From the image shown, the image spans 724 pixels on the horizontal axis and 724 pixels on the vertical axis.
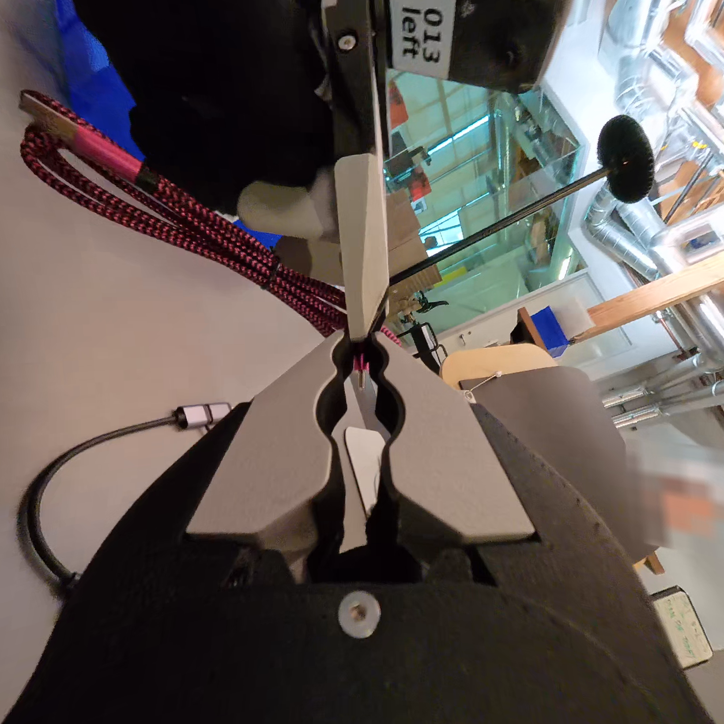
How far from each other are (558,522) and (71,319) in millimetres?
264

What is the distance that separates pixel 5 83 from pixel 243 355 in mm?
245

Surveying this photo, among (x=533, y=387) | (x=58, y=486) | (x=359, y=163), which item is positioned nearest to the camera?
(x=359, y=163)

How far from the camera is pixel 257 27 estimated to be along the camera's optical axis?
0.128 metres

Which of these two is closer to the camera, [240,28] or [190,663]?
[190,663]

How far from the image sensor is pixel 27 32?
0.914 feet

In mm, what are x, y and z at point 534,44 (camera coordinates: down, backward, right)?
(-141, -161, 77)

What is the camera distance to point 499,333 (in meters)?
4.238

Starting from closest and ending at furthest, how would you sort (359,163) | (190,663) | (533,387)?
(190,663)
(359,163)
(533,387)

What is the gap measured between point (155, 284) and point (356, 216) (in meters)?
0.232

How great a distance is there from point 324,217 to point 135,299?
7.87 inches

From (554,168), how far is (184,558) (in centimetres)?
480.3

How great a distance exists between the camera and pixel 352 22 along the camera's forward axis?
125 millimetres

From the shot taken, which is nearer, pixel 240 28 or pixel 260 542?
pixel 260 542

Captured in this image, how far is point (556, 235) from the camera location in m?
4.528

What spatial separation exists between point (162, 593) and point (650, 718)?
0.066 metres

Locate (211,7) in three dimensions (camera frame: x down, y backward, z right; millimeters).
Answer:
(-124, -127, -53)

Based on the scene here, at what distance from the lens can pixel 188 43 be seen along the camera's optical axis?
0.132 metres

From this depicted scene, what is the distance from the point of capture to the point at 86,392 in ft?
0.669

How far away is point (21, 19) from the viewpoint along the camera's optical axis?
0.918 ft

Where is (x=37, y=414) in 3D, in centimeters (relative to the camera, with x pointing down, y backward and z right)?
(2.6, -17.7, -16.1)

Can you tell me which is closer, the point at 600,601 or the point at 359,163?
the point at 600,601

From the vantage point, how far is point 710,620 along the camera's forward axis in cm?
339.5
